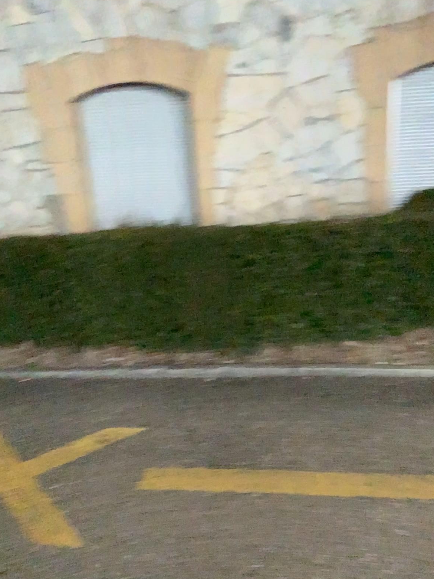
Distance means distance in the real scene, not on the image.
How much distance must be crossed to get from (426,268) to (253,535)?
1687mm

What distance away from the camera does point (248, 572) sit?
1923 mm

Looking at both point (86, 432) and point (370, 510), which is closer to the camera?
point (370, 510)

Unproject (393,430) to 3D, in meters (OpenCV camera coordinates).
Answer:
(0.79, 0.63, 2.65)

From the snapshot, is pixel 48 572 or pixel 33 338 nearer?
pixel 48 572

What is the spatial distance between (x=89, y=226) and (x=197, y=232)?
842 millimetres

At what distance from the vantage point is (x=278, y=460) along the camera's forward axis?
2.49 m

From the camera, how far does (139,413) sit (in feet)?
9.83

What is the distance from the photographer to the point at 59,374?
351cm

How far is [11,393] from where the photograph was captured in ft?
11.0

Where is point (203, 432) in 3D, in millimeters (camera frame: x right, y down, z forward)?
(-63, 676, 2760)

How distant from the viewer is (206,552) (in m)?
2.02

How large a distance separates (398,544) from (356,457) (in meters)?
0.51

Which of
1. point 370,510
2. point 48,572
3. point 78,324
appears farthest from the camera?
point 78,324

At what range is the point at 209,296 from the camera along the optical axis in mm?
3334

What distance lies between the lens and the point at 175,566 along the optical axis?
1976mm

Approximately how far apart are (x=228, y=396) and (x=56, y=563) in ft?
4.19

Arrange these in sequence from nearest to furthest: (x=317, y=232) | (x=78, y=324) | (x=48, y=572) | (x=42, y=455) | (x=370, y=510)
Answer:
(x=48, y=572) → (x=370, y=510) → (x=42, y=455) → (x=317, y=232) → (x=78, y=324)

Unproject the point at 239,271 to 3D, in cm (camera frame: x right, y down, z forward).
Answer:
(13, -10, 327)

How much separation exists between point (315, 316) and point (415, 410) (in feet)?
2.47

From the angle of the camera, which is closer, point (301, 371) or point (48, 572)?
point (48, 572)

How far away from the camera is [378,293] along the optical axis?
124 inches

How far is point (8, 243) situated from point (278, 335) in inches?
65.6
